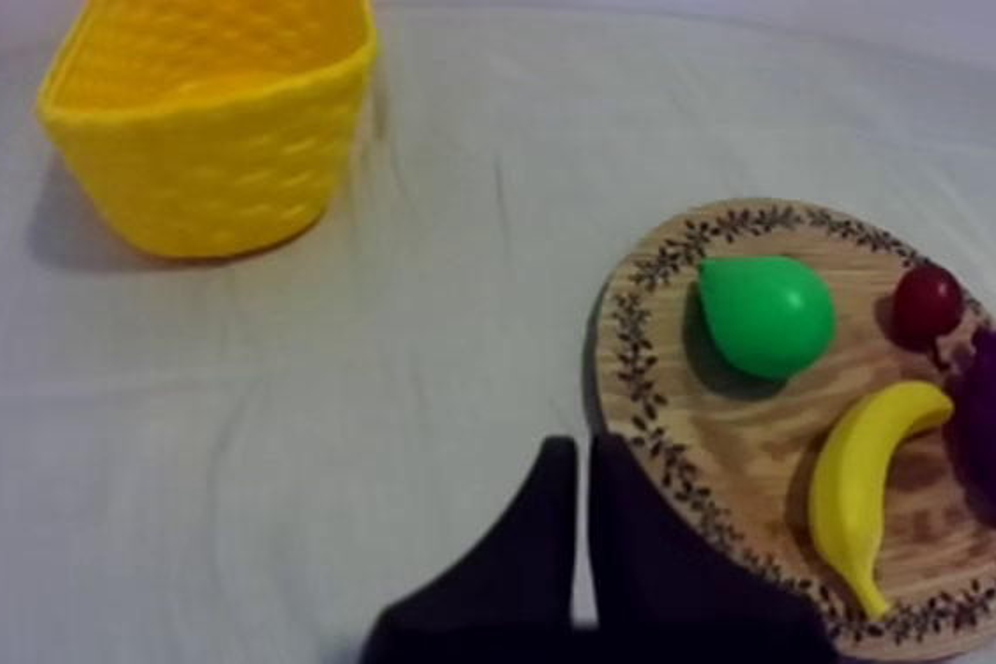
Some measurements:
Q: What depth would a depth sensor at the camera report for the wooden board? Use a full sentence.
A: The distance between the camera and the wooden board comes out to 327 mm.
Q: Please work out how wide the pear is. Tell me briefly.
A: The pear is approximately 70 mm in width.
Q: Say the depth of the cloth. Use a full sentence.
A: Judging by eye, the cloth is 308 mm from the camera.
